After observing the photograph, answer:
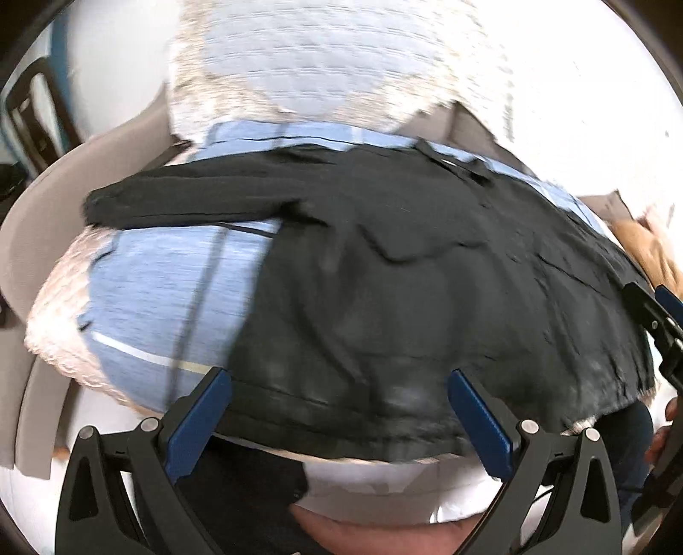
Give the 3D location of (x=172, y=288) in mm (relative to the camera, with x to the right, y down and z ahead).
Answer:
(-154, -2, 210)

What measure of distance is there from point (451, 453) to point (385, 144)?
0.538m

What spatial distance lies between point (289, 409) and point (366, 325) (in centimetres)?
8.6

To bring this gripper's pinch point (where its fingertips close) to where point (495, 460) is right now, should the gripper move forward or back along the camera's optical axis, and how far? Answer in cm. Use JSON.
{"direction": "back", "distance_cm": 7.2}

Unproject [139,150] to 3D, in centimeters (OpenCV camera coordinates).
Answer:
(-45.4, -32.3, 40.7)

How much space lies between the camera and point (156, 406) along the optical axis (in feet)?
0.500

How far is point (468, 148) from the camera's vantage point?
54.4 centimetres

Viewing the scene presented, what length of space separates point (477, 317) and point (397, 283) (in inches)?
3.25

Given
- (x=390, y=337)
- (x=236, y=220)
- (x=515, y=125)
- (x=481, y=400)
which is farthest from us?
(x=515, y=125)

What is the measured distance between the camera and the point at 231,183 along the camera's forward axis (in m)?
0.283

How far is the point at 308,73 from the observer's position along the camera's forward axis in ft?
1.395

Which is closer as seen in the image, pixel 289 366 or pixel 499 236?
pixel 289 366

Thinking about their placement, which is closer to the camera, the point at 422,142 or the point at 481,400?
the point at 481,400

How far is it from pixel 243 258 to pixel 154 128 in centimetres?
55.4

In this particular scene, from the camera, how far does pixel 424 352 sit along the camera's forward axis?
0.622 ft

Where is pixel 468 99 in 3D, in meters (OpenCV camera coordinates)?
(0.322, -0.472, 0.456)

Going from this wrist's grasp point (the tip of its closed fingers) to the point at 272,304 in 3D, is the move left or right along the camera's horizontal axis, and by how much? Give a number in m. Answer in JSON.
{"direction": "left", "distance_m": 0.047}

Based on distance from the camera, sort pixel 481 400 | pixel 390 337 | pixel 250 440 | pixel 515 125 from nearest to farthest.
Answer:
pixel 481 400 → pixel 250 440 → pixel 390 337 → pixel 515 125

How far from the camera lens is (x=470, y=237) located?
0.975ft

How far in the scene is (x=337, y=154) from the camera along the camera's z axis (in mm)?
377

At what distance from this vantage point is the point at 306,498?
43.0 cm

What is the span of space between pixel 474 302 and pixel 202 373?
24.5 cm

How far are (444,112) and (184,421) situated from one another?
70.4 cm

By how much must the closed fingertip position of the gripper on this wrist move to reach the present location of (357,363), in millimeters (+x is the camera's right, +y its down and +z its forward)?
(14, 16, 48)

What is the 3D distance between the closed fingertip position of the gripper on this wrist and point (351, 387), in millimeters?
48

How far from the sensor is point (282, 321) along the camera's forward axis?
0.182 metres

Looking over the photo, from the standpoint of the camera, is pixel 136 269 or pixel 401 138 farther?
pixel 401 138
